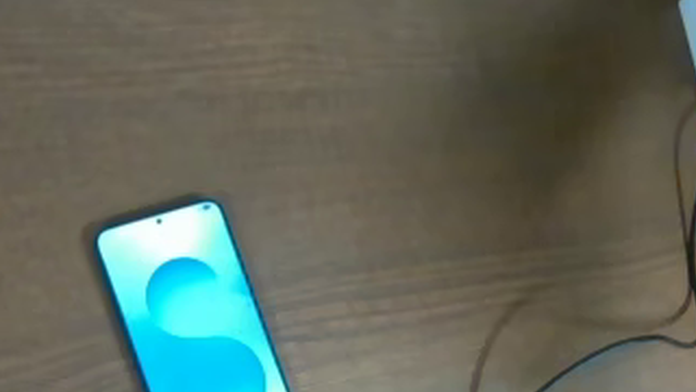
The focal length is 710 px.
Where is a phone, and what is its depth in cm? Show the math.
Location: (168, 253)
Edges: (137, 369), (264, 323)
Apparent size = √((264 − 137)² + (369 − 323)²) = 135 px
Actual size ≈ 7.5 cm
Depth = focal length × actual size / apparent size = 710 × 7.5 / 135 = 39.4 cm
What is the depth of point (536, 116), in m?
0.535
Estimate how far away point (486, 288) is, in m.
0.490
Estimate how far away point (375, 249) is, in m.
0.461
